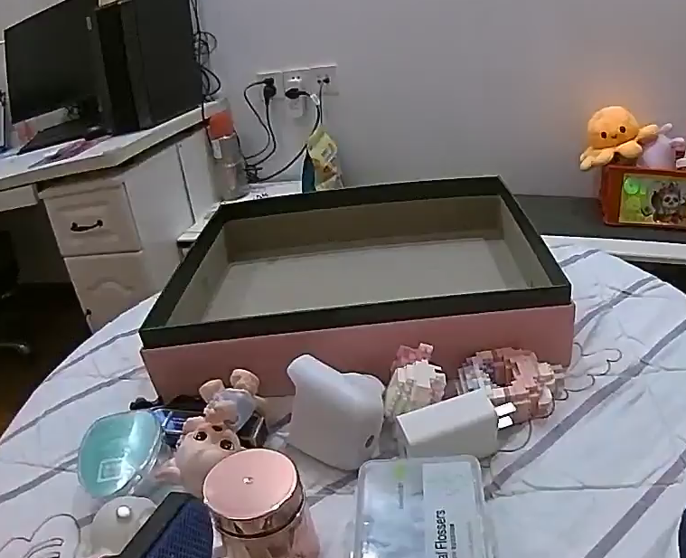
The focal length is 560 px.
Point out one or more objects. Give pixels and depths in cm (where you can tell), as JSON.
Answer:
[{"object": "round striped bedcover", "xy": [634, 428], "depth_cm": 27.8}, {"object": "white charger plug", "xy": [444, 428], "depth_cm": 26.7}, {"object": "white rounded case", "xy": [333, 411], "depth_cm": 28.6}, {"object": "clear dental flosser box", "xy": [424, 540]}, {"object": "rose-pink humidifier", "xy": [260, 521], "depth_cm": 21.5}]

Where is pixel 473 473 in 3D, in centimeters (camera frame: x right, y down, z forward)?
(5.8, 8.9, 23.9)

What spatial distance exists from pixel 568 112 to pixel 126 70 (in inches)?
46.33

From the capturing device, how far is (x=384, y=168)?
1605 mm

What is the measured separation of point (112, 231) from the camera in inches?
51.60

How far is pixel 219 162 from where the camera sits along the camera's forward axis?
159.8cm

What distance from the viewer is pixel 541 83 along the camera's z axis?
1358 mm

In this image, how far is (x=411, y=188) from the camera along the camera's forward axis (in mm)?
535

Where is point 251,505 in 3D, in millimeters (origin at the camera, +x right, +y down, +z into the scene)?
(-41, 94, 221)

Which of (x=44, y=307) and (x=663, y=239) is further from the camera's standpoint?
(x=44, y=307)

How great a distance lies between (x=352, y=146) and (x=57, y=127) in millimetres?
1052

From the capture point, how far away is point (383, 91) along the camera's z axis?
1503 mm

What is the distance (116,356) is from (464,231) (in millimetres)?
343

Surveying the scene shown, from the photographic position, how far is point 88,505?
0.951ft

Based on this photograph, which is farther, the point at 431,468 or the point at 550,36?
the point at 550,36

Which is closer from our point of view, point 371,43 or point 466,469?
point 466,469

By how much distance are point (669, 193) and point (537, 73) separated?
1.538ft

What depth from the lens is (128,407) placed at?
0.372m
